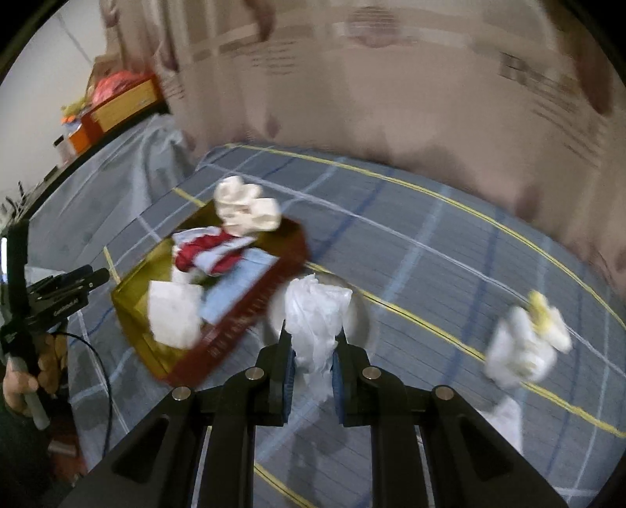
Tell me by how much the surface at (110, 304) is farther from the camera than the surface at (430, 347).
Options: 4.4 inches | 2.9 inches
2.9 inches
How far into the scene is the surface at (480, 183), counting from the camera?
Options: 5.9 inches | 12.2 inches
12.2 inches
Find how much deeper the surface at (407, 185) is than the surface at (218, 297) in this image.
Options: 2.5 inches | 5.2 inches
5.2 inches
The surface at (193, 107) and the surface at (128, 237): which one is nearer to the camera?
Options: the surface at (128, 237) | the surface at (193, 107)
the surface at (128, 237)
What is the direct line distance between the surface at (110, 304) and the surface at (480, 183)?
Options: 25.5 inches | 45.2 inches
25.5 inches
